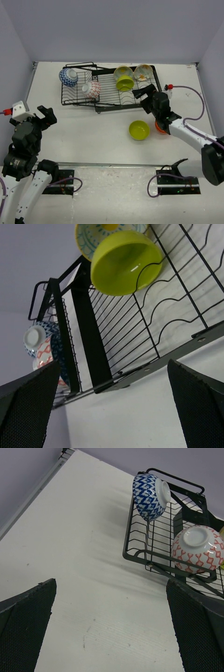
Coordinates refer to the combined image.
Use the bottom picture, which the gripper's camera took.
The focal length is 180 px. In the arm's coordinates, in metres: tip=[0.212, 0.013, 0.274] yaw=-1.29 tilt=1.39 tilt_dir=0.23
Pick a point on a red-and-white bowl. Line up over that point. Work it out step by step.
Red-and-white bowl: pixel (198, 548)
Spot straight below the gripper: (76, 638)
Offset right in the picture ≈ 0.205 m
Offset up in the picture ≈ 0.152 m
Picture right, in the arm's axes = (cos(yaw), sin(yaw)) = (cos(-1.29), sin(-1.29)) = (0.277, -0.961)
Picture up, in the arm's axes = (-sin(yaw), cos(yaw)) = (0.961, 0.277)
Move = offset right × picture right + offset up × picture up = 0.205 × (0.277, -0.961) + 0.152 × (0.961, 0.277) = (0.203, -0.155) m
Goal = tip + move = (0.212, 0.013) + (0.203, -0.155) = (0.415, -0.142) m
Distance to move = √(0.203² + (-0.155)²) = 0.255 m
Lined up to begin with (within 0.02 m)? 0.255 ≥ 0.02, so no
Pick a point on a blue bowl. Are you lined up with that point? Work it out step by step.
Blue bowl: pixel (151, 489)
Spot straight below the gripper: (76, 638)
Offset right in the picture ≈ 0.108 m
Offset up in the picture ≈ 0.278 m
Picture right, in the arm's axes = (cos(yaw), sin(yaw)) = (cos(-1.29), sin(-1.29)) = (0.277, -0.961)
Picture up, in the arm's axes = (-sin(yaw), cos(yaw)) = (0.961, 0.277)
Move = offset right × picture right + offset up × picture up = 0.108 × (0.277, -0.961) + 0.278 × (0.961, 0.277) = (0.297, -0.027) m
Goal = tip + move = (0.212, 0.013) + (0.297, -0.027) = (0.509, -0.014) m
Distance to move = √(0.297² + (-0.027)²) = 0.298 m
Lined up (within 0.02 m)? 0.298 ≥ 0.02, so no
